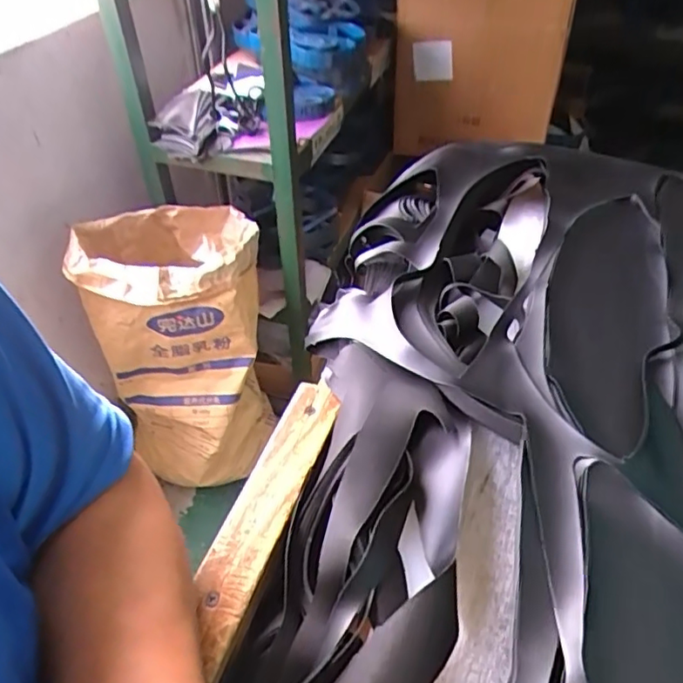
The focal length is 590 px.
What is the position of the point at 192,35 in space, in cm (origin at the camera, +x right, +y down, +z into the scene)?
(-36.3, -74.9, 143.4)

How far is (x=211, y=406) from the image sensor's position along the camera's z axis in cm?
134.7

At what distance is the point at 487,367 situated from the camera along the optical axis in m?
0.432

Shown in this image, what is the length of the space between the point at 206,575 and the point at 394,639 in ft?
0.388

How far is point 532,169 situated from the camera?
0.646 metres

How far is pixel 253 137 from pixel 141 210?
11.65 inches

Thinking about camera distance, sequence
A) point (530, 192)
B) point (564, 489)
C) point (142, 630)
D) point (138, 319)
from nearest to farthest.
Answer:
point (142, 630), point (564, 489), point (530, 192), point (138, 319)

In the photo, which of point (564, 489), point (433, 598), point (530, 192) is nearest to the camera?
point (433, 598)

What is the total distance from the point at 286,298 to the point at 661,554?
1123 millimetres

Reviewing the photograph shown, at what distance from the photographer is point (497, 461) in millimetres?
412

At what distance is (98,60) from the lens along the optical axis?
117.9 centimetres

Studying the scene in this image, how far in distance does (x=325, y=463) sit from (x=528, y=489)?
135 millimetres

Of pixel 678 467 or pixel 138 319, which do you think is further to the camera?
pixel 138 319

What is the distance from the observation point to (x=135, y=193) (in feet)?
4.212

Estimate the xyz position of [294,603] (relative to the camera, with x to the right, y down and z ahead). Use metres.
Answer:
(-0.028, 0.158, 0.354)

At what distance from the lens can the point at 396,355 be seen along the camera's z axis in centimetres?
44.2

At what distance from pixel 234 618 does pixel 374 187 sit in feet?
4.852

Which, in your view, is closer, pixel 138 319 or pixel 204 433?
pixel 138 319

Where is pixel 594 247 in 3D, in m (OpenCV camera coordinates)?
(0.221, -0.082, 0.512)

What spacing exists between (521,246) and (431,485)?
0.345 metres

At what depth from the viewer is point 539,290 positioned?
492 millimetres

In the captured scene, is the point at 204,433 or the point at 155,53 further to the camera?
the point at 204,433

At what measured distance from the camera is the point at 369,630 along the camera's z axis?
324 millimetres
